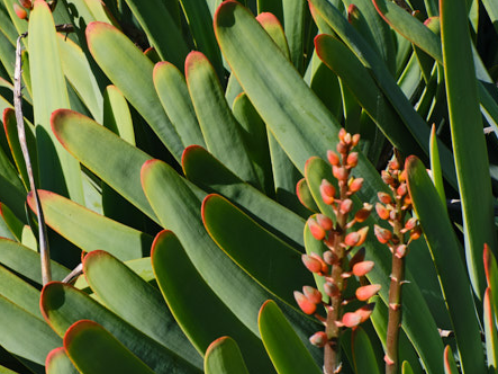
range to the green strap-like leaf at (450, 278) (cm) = 80
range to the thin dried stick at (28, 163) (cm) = 88
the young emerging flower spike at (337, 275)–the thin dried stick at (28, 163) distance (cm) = 35
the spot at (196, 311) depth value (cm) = 80
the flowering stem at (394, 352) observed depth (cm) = 70
